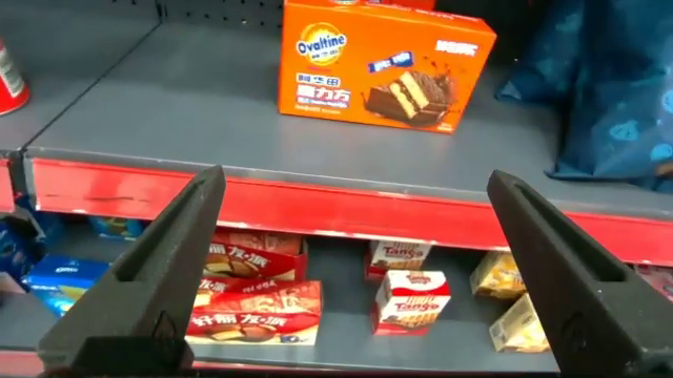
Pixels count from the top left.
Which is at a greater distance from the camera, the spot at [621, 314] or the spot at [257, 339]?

spot at [257, 339]

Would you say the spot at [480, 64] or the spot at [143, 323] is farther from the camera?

spot at [480, 64]

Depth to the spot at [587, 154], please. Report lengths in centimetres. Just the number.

30.6

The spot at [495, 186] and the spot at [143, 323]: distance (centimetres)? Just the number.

10.9

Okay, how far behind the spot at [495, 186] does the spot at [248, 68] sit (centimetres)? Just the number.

28.8

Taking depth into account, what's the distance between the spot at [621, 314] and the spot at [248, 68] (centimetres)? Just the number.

40.8

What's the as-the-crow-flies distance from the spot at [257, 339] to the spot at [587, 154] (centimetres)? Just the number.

50.7

